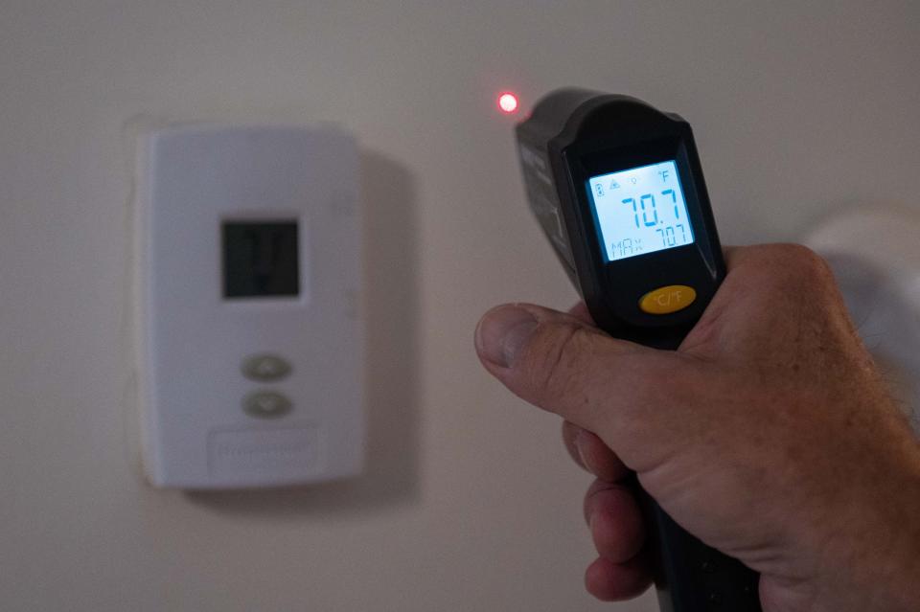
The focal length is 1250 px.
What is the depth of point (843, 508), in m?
0.326
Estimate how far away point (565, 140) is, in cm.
34.5
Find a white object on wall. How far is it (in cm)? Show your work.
Position in the image: (248, 305)
Opposite edges: (245, 126), (251, 486)
Span in pixels = √((251 - 245)² + (486 - 126)²) = 360 px
True span ≈ 11.1 cm
Depth = focal length × true span / span in pixels = 1250 × 11.1 / 360 = 38.5 cm
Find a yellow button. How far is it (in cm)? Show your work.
Position in the image: (668, 299)
Opposite edges: (639, 306), (696, 293)
Span in pixels = √((696 - 639)² + (306 - 293)²) = 58 px
True span ≈ 1.6 cm
Depth = focal length × true span / span in pixels = 1250 × 1.6 / 58 = 34.5 cm
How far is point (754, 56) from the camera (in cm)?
43.0
